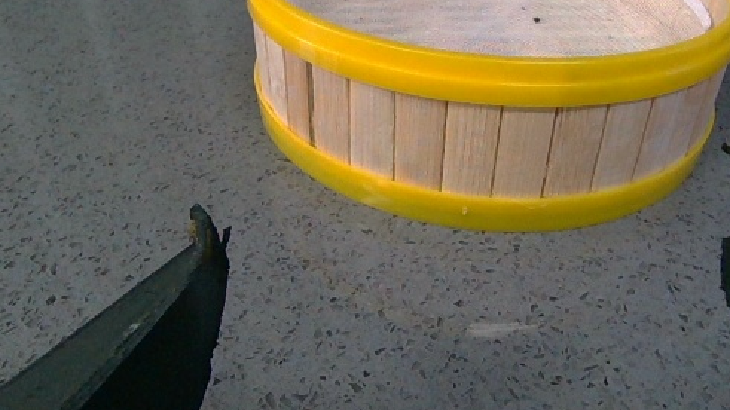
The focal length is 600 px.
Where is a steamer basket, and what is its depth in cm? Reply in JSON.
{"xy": [451, 137], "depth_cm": 19.4}
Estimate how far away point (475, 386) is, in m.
0.160
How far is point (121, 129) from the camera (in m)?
0.256
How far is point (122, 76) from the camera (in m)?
0.296
